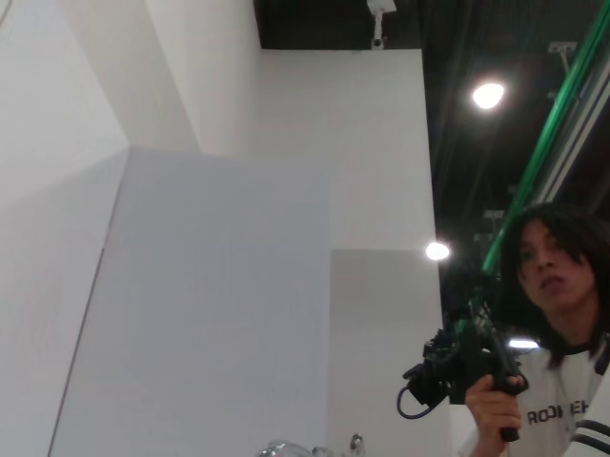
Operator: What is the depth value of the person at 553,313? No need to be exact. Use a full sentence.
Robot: The depth of the person at 553,313 is 111cm.
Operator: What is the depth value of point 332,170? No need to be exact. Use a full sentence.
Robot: The depth of point 332,170 is 243cm.
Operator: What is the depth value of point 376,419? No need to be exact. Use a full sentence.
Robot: The depth of point 376,419 is 187cm.
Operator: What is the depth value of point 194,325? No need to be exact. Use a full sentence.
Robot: The depth of point 194,325 is 94cm.
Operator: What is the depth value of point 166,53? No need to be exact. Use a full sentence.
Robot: The depth of point 166,53 is 146cm.
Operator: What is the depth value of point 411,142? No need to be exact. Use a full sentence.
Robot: The depth of point 411,142 is 244cm.
